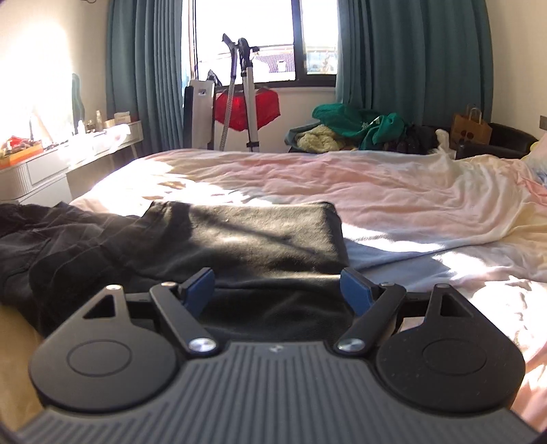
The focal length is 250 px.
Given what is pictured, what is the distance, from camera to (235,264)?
0.733ft

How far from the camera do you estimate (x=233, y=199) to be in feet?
1.529

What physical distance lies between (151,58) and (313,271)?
2025 mm

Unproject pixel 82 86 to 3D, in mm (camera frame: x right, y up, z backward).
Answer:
(-1474, 940, -1304)

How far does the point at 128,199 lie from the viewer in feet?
1.574

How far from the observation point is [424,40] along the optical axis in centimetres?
119.3

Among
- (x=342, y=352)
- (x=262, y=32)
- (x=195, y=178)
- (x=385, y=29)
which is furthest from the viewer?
(x=262, y=32)

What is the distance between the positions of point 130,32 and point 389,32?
193.7cm

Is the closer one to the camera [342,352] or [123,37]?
[342,352]

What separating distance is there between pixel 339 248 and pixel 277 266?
65mm

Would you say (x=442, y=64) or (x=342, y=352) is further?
(x=442, y=64)

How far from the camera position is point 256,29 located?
1.566m

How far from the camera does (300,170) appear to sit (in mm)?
573

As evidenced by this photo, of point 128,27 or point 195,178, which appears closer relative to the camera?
point 195,178

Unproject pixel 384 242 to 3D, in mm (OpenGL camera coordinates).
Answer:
(145, -42, -326)

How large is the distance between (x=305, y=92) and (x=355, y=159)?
4.044 feet

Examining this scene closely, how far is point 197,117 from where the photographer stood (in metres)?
1.072

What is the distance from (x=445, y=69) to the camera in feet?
4.167

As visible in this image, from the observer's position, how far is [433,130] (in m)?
1.161

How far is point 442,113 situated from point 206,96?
1532 mm

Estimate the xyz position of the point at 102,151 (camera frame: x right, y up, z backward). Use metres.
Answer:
(-1.101, 0.379, -1.282)

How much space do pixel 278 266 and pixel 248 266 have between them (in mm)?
27

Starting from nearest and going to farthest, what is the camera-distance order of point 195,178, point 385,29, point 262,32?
point 195,178, point 385,29, point 262,32
